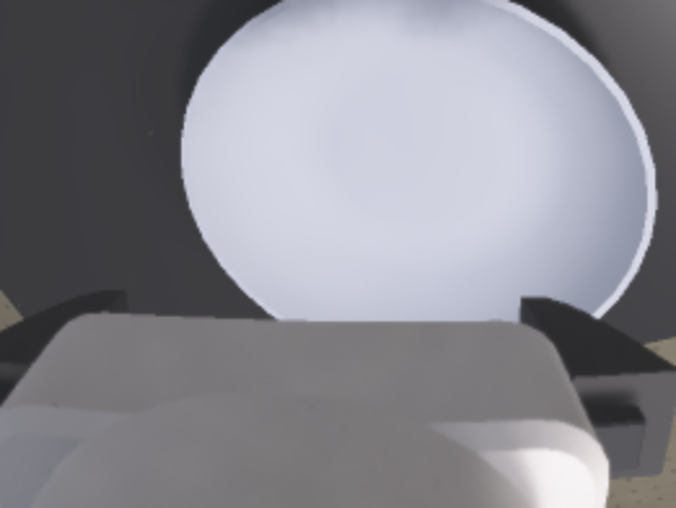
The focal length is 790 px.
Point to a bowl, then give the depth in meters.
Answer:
(415,159), 0.303 meters

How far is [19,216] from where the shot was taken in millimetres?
389

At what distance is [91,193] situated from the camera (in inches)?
14.33

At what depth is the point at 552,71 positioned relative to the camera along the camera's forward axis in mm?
253

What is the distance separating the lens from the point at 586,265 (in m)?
0.294

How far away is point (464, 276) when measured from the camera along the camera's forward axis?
1.078 feet
